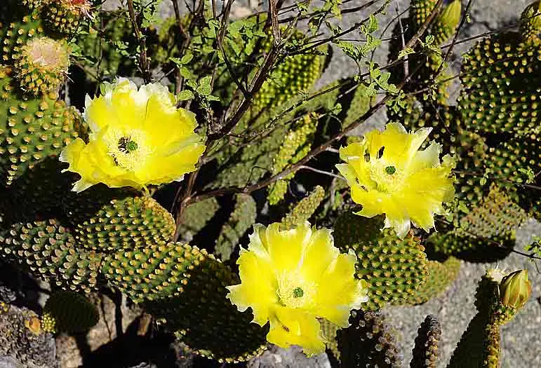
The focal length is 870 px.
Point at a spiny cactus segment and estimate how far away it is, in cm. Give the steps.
Pixel: (187, 298)
Endpoints: (117, 251), (260, 351)
Apparent size = sqrt((260 - 117)**2 + (351 - 251)**2) = 174 px
Actual size ~ 9.1 cm
Depth = focal length * actual size / apparent size = 870 * 9.1 / 174 = 45.5 cm
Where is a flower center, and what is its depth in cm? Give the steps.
Pixel: (128, 148)
Endpoints: (105, 135), (146, 159)
Apparent size = sqrt((146 - 105)**2 + (159 - 135)**2) = 48 px
Actual size ~ 2.2 cm
Depth = focal length * actual size / apparent size = 870 * 2.2 / 48 = 39.9 cm
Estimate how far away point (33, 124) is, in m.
0.40
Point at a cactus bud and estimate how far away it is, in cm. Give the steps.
Pixel: (515, 289)
Endpoints: (508, 306), (523, 270)
Apparent size = sqrt((523 - 508)**2 + (306 - 270)**2) = 39 px
Actual size ~ 2.1 cm
Depth = focal length * actual size / apparent size = 870 * 2.1 / 39 = 46.8 cm
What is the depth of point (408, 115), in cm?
54.4
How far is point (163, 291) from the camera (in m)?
0.45
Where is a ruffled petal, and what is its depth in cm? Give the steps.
Pixel: (339, 290)
Endpoints: (332, 322), (350, 251)
Apparent size = sqrt((350 - 332)**2 + (322 - 251)**2) = 73 px
Actual size ~ 3.4 cm
Depth = focal length * actual size / apparent size = 870 * 3.4 / 73 = 40.5 cm
